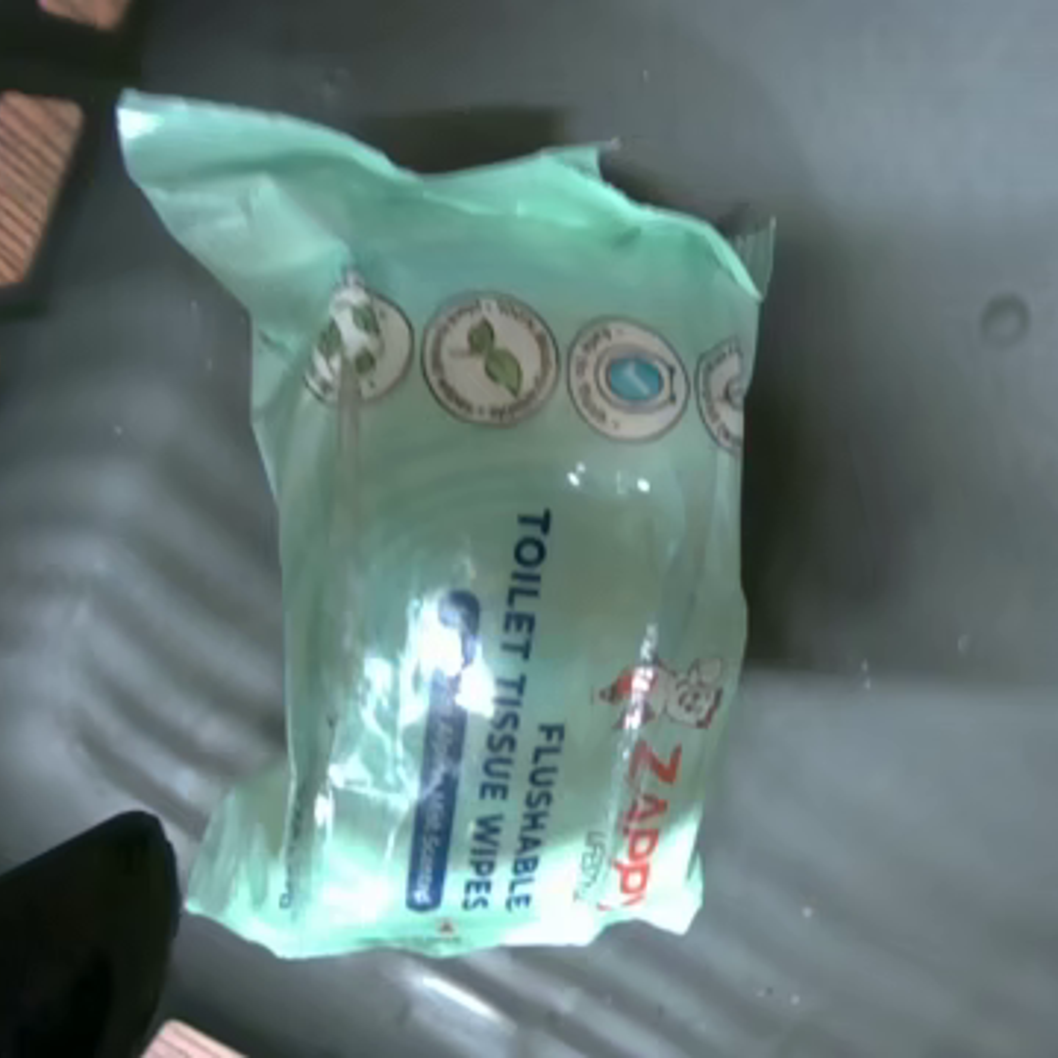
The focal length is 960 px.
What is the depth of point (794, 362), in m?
0.14
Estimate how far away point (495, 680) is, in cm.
11.0
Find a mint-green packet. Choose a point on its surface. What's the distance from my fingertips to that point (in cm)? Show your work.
Where the fingertips would meet: pixel (651, 869), depth ≈ 9.5 cm
Mint-green packet: pixel (504, 318), depth ≈ 10.3 cm
Forward = object depth - fingertip depth = 10.3 - 9.5 = 0.8 cm
Right of the fingertips ≈ -1.6 cm
Down from the fingertips ≈ -5.7 cm
Total distance = √(forward² + right² + down²) = √(0.8² + (-1.6)² + (-5.7)²) = 6.0 cm
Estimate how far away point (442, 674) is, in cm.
10.8
